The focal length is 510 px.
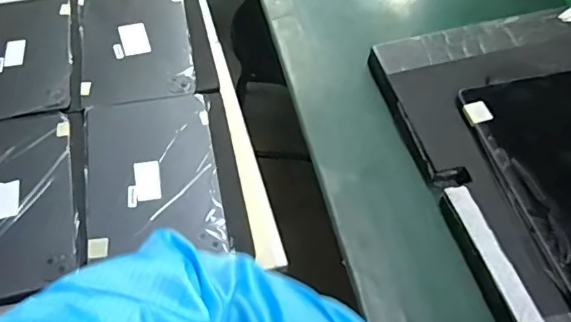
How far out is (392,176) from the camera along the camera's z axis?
0.56 m

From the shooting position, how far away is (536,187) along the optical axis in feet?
1.71

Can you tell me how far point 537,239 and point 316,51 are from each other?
0.33 m

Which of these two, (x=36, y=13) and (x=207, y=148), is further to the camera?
(x=36, y=13)

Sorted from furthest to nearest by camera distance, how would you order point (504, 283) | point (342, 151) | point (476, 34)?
point (476, 34) → point (342, 151) → point (504, 283)

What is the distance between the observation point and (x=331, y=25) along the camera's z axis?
697 millimetres

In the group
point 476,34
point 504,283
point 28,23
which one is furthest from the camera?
point 28,23

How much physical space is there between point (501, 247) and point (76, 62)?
60.9 cm

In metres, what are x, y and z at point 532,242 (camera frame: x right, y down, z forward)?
(0.219, 0.073, 0.493)

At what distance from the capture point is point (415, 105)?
581 millimetres

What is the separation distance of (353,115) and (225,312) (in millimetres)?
331

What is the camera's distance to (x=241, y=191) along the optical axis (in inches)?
25.33

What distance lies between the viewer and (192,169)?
650 millimetres

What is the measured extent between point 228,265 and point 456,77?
35.8 centimetres

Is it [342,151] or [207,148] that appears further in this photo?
[207,148]

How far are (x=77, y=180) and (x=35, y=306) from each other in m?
0.38

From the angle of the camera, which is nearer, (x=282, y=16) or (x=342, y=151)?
(x=342, y=151)

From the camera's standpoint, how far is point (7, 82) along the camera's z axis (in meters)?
0.71

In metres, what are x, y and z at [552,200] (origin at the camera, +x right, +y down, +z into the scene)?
(0.246, 0.037, 0.513)

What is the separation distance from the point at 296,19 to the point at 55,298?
0.52m

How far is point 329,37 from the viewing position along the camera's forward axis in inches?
26.92

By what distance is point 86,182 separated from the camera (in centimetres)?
62.6

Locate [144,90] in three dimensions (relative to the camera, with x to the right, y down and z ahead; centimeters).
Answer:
(-20.6, -10.3, 72.0)
